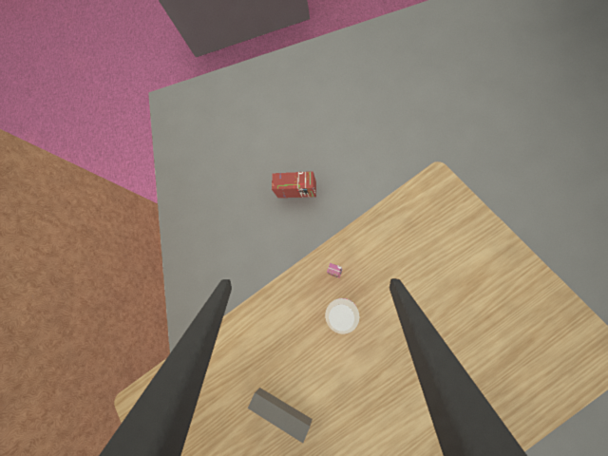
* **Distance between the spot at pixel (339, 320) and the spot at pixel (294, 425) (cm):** 17.1
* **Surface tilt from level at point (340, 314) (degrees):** 0
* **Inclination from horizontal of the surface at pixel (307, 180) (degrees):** 1
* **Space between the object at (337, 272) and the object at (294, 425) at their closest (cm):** 19.4
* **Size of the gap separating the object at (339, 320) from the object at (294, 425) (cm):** 12.9
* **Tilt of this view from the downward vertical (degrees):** 16
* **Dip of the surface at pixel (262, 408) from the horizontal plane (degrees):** 0
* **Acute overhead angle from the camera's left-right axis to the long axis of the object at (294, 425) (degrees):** 25
